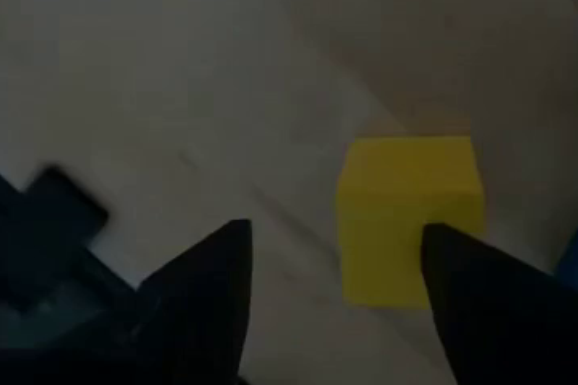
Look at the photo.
Checking: how far is the yellow block from my camera right now? A rough figure will do. Tell me briefly.
Close to 11 centimetres.
